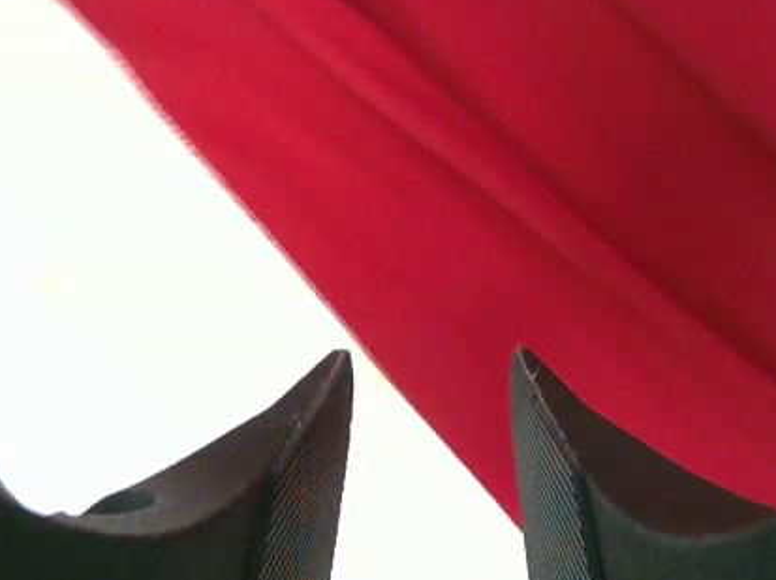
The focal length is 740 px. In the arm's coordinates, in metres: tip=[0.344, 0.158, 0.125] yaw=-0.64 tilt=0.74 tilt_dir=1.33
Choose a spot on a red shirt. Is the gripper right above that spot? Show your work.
Red shirt: at (679, 94)
Spot straight below the gripper: (541, 267)
Error right in the image: about 0.041 m
Error up in the image: about 0.057 m
Image right, in the arm's axes = (cos(yaw), sin(yaw)) = (cos(-0.64), sin(-0.64)) = (0.802, -0.597)
Image up, in the arm's axes = (-sin(yaw), cos(yaw)) = (0.597, 0.802)
Move = error right * image right + error up * image up = 0.041 * (0.802, -0.597) + 0.057 * (0.597, 0.802) = (0.067, 0.021) m
Target = tip + move = (0.344, 0.158) + (0.067, 0.021) = (0.411, 0.179) m
Distance to move = sqrt(0.067^2 + 0.021^2) = 0.070 m
Lined up (within 0.02 m)? 0.070 >= 0.02, so no
